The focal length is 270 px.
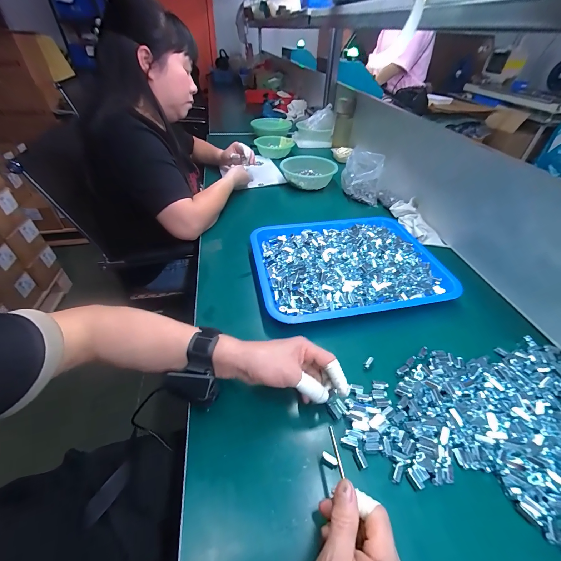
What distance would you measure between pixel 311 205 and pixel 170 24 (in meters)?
0.573

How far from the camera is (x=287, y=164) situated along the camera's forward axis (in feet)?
3.045

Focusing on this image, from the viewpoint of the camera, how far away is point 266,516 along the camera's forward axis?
29.6 centimetres

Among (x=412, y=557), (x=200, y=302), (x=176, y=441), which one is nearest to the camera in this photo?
(x=412, y=557)

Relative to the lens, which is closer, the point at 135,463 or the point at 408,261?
the point at 135,463

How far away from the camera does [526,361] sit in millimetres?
434

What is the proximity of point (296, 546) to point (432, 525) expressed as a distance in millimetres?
150

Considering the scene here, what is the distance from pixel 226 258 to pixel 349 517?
1.661 ft

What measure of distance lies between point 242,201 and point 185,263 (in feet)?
0.911

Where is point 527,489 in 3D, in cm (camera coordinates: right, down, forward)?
(28.2, 23.8, 30.6)

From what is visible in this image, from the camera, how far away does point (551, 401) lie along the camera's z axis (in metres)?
0.380

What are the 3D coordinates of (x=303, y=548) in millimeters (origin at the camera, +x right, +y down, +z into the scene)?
(23, 276, 277)

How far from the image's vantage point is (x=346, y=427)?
0.356m

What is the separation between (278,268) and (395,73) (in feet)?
5.556

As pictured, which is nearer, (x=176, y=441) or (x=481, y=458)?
(x=481, y=458)

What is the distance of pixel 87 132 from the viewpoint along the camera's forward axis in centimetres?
65.4

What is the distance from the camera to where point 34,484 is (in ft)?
1.251

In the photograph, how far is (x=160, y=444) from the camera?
1.391 feet

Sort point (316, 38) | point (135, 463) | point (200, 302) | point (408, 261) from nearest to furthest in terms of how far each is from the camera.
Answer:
point (135, 463) → point (200, 302) → point (408, 261) → point (316, 38)

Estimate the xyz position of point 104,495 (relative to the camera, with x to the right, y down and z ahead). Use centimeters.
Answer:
(-23.5, 28.7, 35.9)

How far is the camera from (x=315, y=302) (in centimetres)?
48.2

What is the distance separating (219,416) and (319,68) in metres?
1.791

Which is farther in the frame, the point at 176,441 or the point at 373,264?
the point at 373,264
